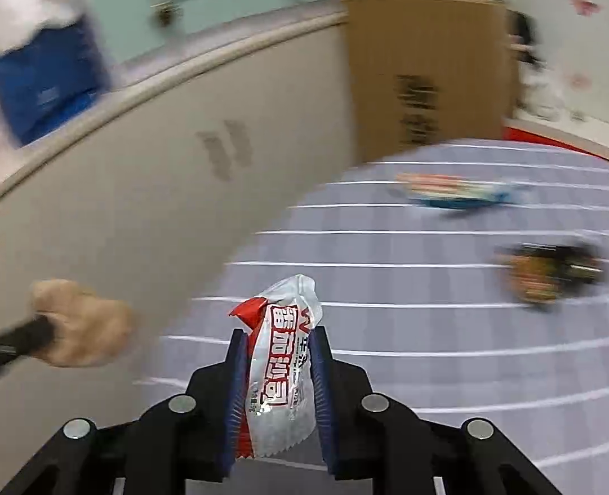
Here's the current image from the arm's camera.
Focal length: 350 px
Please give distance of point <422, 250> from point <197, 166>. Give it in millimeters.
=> roughly 579 mm
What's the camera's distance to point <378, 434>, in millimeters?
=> roughly 70 mm
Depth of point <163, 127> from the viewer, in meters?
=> roughly 0.596 m
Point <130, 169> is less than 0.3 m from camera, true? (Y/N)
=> N
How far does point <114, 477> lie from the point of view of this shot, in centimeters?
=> roughly 5.8 cm
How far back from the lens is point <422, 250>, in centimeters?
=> roughly 23.6 cm
